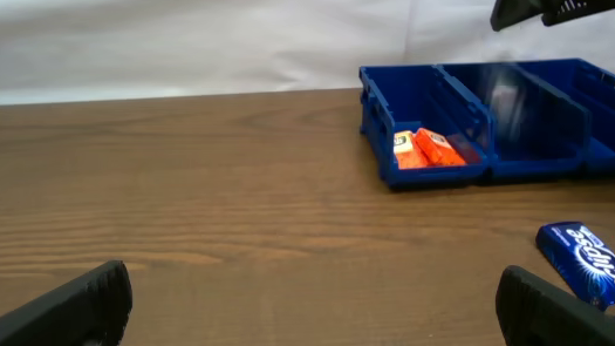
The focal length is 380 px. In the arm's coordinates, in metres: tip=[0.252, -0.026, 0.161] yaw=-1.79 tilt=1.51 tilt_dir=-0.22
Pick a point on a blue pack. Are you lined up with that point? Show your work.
Blue pack: pixel (603, 283)
Where the gripper would land if lowered vertically: below the picture
Error right in the picture ≈ 0.200 m
Error up in the picture ≈ 0.128 m
Picture right, in the arm's axes = (cos(yaw), sin(yaw)) = (cos(-1.79), sin(-1.79)) = (-0.217, -0.976)
Picture up, in the arm's axes = (-sin(yaw), cos(yaw)) = (0.976, -0.217)
Move = error right · picture right + error up · picture up = 0.200 · (-0.217, -0.976) + 0.128 · (0.976, -0.217) = (0.082, -0.223) m
New position = tip + move = (0.252, -0.026) + (0.082, -0.223) = (0.334, -0.249) m
Distance to move = √(0.082² + (-0.223)²) = 0.238 m
Lined up (within 0.02 m)? 0.238 ≥ 0.02, so no
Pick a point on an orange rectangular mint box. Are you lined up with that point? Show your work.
Orange rectangular mint box: pixel (443, 156)
Where the gripper would land if lowered vertically: below the picture
Error right in the picture ≈ 0.121 m
Error up in the picture ≈ 0.272 m
Picture right, in the arm's axes = (cos(yaw), sin(yaw)) = (cos(-1.79), sin(-1.79)) = (-0.217, -0.976)
Picture up, in the arm's axes = (-sin(yaw), cos(yaw)) = (0.976, -0.217)
Move = error right · picture right + error up · picture up = 0.121 · (-0.217, -0.976) + 0.272 · (0.976, -0.217) = (0.239, -0.177) m
New position = tip + move = (0.252, -0.026) + (0.239, -0.177) = (0.491, -0.203) m
Distance to move = √(0.239² + (-0.177)²) = 0.297 m
Lined up (within 0.02 m)? 0.297 ≥ 0.02, so no
